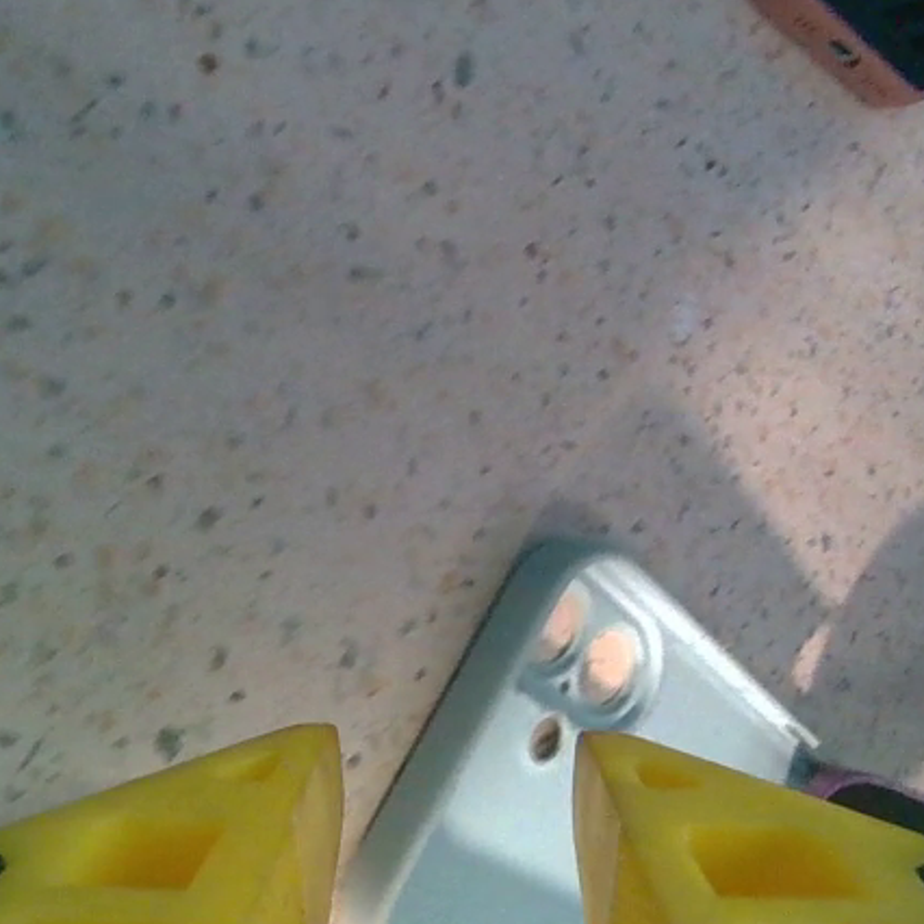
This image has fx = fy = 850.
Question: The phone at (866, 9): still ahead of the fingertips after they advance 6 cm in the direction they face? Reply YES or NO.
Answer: YES

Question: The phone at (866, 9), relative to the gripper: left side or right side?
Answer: right

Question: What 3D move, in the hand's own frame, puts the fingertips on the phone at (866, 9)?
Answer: 8.7 cm to the right; 7.8 cm up; 13.9 cm forward

